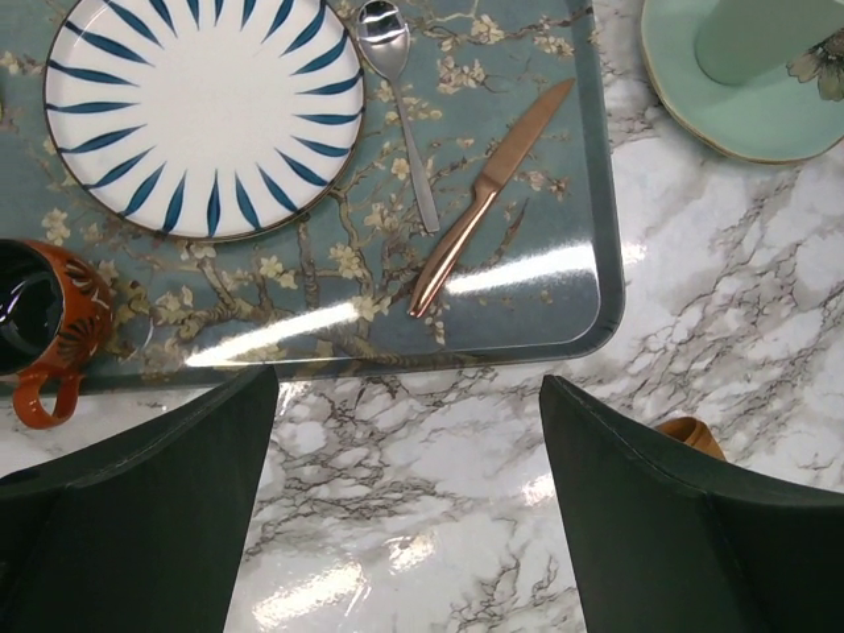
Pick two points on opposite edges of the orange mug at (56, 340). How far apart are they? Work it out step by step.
Real size ≈ 9.9 cm
Endpoints: (56, 247), (56, 425)
Size in the image = 425 - 247 = 178 px
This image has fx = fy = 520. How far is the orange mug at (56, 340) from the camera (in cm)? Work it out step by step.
Distance from the camera = focal length * real size / size in the image = 520 * 9.9 / 178 = 28.9 cm
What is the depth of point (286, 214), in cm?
34.0
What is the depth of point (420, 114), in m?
0.370
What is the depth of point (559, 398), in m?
0.129
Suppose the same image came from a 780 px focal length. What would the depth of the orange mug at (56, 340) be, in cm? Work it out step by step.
Distance from the camera = focal length * real size / size in the image = 780 * 9.9 / 178 = 43.4 cm
